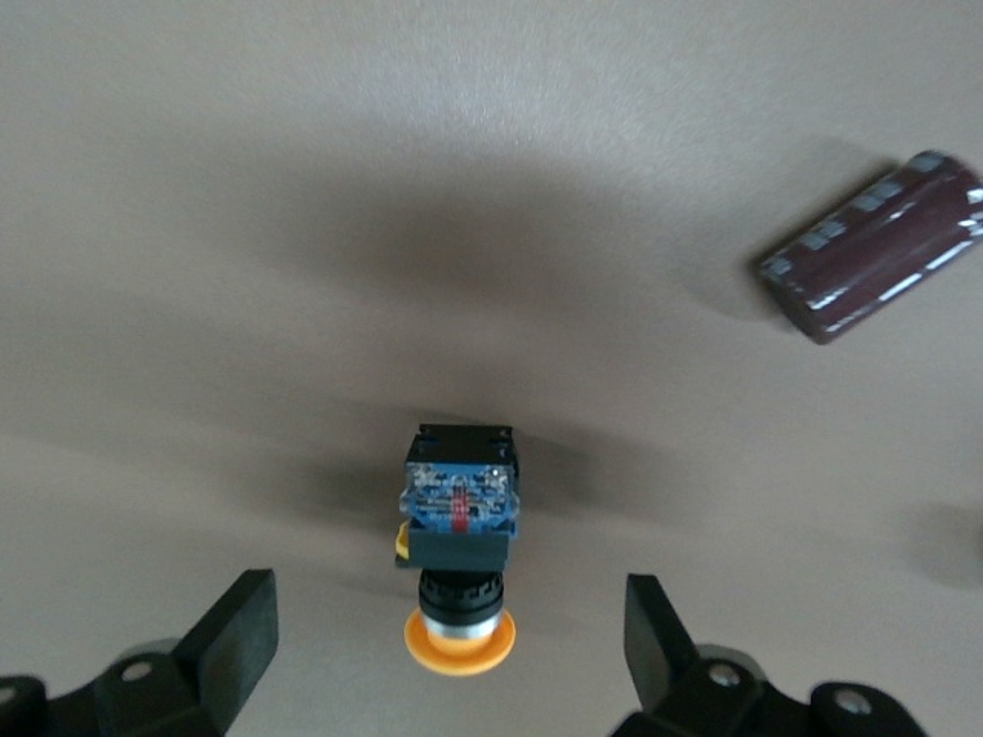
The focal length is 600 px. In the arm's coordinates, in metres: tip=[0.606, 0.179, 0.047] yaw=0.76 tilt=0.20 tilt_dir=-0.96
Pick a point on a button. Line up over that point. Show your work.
Button: at (458, 530)
Going straight down, the gripper lands at: (462, 538)
Error right in the picture ≈ -0.001 m
Error up in the picture ≈ 0.003 m
Picture right, in the arm's axes = (cos(yaw), sin(yaw)) = (cos(0.76), sin(0.76)) = (0.725, 0.689)
Picture up, in the arm's axes = (-sin(yaw), cos(yaw)) = (-0.689, 0.725)
Move = error right · picture right + error up · picture up = -0.001 · (0.725, 0.689) + 0.003 · (-0.689, 0.725) = (-0.003, 0.001) m
Goal = tip + move = (0.606, 0.179) + (-0.003, 0.001) = (0.603, 0.180) m
Distance to move = √((-0.003)² + 0.001²) = 0.003 m
Lined up before the move (within 0.02 m)? 0.003 < 0.02, so yes
